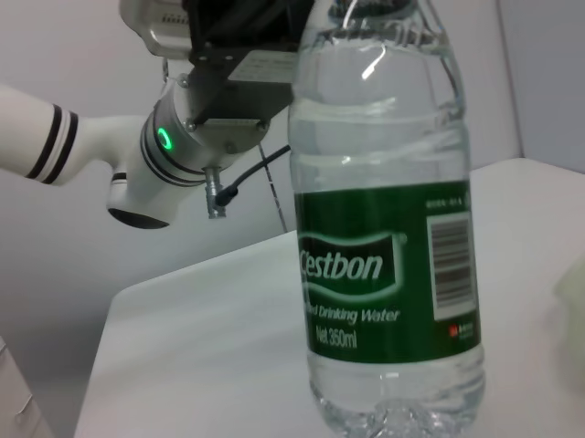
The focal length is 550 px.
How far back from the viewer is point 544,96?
0.699 m

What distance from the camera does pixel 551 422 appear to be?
0.330m

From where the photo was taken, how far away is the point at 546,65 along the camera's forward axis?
674 millimetres

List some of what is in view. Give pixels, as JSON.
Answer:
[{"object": "bottle", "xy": [389, 236]}]

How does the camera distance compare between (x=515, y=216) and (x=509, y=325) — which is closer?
(x=509, y=325)

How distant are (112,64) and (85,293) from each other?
303mm

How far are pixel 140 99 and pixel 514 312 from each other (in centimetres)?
50.5

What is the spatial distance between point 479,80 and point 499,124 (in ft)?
0.229

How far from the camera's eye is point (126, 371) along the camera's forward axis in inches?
20.71

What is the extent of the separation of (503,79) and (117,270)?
23.00 inches

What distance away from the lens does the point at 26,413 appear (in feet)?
4.399

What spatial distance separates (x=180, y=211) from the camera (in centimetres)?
74.5

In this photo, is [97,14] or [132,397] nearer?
[132,397]

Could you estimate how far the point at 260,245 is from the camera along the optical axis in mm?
742

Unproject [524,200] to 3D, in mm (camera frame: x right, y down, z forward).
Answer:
(263, -24, 651)

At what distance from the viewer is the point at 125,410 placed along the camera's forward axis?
46.6 cm

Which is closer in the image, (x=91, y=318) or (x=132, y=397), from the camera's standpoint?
(x=132, y=397)

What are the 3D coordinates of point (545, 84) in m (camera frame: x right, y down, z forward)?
(0.304, -0.168, 0.689)
